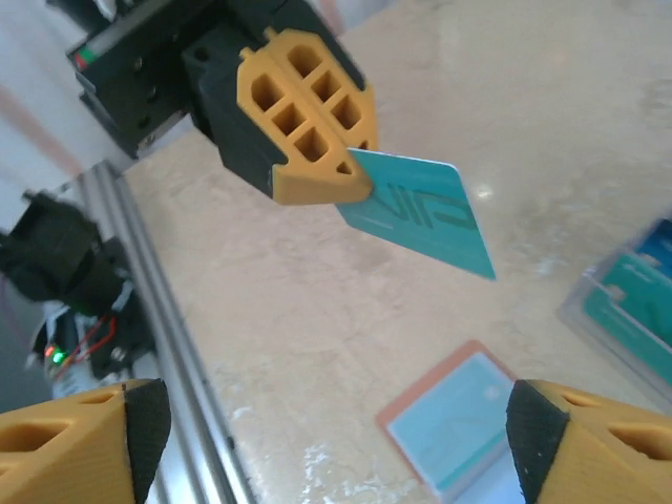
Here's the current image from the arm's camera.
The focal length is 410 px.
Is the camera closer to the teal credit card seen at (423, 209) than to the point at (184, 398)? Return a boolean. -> true
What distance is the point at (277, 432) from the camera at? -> 346 millimeters
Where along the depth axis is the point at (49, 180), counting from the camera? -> 678 millimeters
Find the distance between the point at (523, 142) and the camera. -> 453 millimeters
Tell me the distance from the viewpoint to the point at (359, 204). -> 178 millimeters
